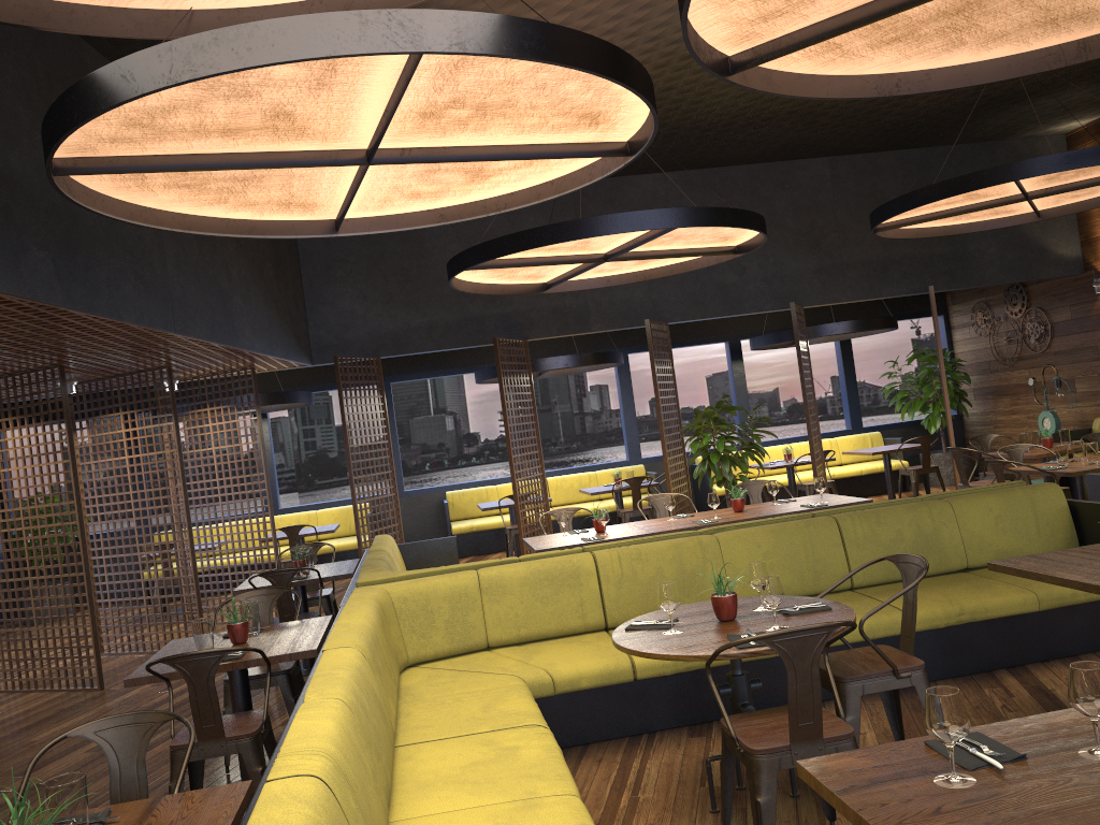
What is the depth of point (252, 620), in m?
5.067
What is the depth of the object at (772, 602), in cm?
378.3
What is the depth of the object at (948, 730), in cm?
215.8
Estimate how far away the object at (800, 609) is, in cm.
404.6
